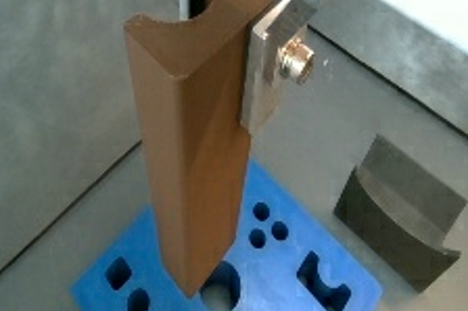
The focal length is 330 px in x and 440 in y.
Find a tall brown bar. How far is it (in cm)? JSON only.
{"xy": [193, 140], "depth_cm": 12.9}
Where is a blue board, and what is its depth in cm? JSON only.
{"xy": [145, 276], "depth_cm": 33.5}
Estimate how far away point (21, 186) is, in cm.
38.2
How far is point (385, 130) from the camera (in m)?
0.501
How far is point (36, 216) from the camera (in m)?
0.398
